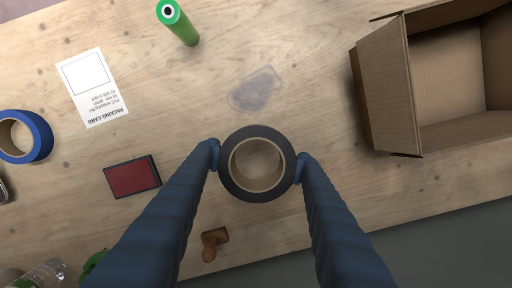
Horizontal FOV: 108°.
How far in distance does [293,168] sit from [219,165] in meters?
0.106

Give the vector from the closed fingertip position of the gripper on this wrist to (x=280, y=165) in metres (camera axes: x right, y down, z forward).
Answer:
(0.037, 0.008, -0.004)

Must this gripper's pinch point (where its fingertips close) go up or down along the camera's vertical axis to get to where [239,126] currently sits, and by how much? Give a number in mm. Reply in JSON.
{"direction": "up", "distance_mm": 63}

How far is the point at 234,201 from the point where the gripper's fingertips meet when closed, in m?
0.169

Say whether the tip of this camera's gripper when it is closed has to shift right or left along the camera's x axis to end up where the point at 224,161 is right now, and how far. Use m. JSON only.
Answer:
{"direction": "left", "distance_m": 0.047}

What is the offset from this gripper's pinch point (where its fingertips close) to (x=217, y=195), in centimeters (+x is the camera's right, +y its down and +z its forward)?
(-8.8, 9.0, 12.1)

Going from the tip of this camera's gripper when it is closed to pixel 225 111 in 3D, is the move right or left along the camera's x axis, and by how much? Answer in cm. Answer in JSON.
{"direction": "left", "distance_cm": 6.5}

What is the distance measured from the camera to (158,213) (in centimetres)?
9.2

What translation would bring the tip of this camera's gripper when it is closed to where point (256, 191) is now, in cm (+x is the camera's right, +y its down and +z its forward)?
(-0.1, 4.4, -2.7)

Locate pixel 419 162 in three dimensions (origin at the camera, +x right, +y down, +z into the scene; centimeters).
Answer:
(35.2, 4.0, 40.5)

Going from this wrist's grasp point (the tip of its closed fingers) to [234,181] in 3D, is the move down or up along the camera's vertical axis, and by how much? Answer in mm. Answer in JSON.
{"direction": "down", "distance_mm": 29}

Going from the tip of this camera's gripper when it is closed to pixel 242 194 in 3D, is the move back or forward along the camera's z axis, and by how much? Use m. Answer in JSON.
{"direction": "back", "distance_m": 0.026}

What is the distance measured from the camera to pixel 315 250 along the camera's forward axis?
11.9 centimetres

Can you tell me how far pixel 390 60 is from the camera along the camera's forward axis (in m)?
0.259

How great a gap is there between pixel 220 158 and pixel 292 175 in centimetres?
10.6

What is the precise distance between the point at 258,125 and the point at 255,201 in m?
0.112

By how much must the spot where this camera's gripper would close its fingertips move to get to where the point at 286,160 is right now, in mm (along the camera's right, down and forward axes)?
(42, -2, -34)

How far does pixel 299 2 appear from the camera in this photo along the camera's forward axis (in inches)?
14.18

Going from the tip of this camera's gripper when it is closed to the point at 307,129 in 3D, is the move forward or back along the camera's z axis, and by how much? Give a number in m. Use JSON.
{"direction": "forward", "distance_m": 0.095}

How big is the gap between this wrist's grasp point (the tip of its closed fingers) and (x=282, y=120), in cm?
13.1
